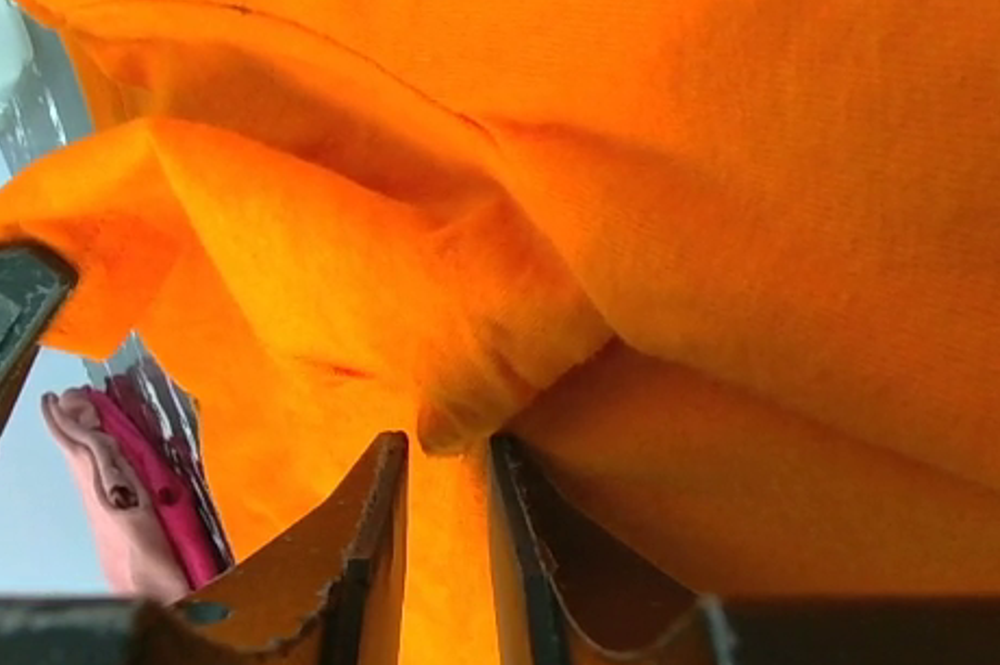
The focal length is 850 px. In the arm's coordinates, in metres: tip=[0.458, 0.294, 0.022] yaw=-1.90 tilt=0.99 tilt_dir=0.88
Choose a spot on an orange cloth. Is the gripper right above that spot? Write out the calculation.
Orange cloth: at (688, 148)
Spot straight below the gripper: (446, 452)
Error right in the image ≈ 0.041 m
Error up in the image ≈ 0.066 m
Image right, in the arm's axes = (cos(yaw), sin(yaw)) = (cos(-1.90), sin(-1.90)) = (-0.323, -0.946)
Image up, in the arm's axes = (-sin(yaw), cos(yaw)) = (0.946, -0.323)
Move = error right * image right + error up * image up = 0.041 * (-0.323, -0.946) + 0.066 * (0.946, -0.323) = (0.049, -0.060) m
Goal = tip + move = (0.458, 0.294) + (0.049, -0.060) = (0.507, 0.234) m
Length of the move = sqrt(0.049^2 + (-0.060)^2) = 0.077 m
Lined up (within 0.02 m)? 0.077 >= 0.02, so no
